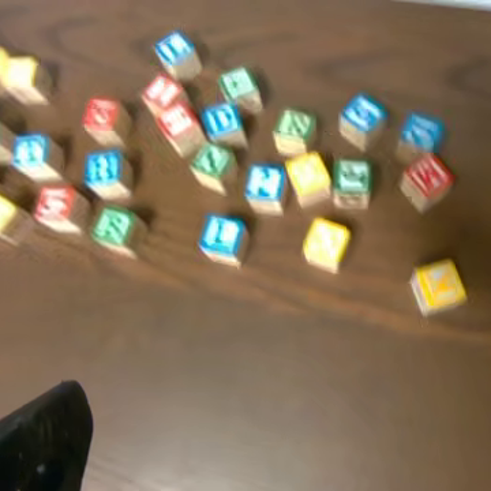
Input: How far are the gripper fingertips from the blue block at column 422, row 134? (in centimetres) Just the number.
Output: 33.5
